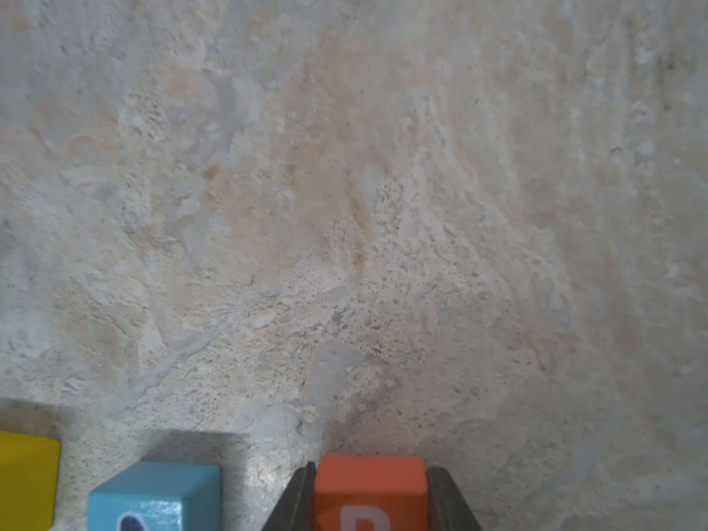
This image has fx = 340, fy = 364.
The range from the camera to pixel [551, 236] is 100mm.
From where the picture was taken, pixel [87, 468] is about 115mm away.
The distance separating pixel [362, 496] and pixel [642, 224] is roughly 107mm.
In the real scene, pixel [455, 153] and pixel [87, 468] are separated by 156mm, point to point.
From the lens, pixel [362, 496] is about 81mm away.
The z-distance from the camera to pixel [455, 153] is 106mm.
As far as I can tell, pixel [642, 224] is 97mm from the camera.
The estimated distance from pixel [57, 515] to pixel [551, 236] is 184mm.
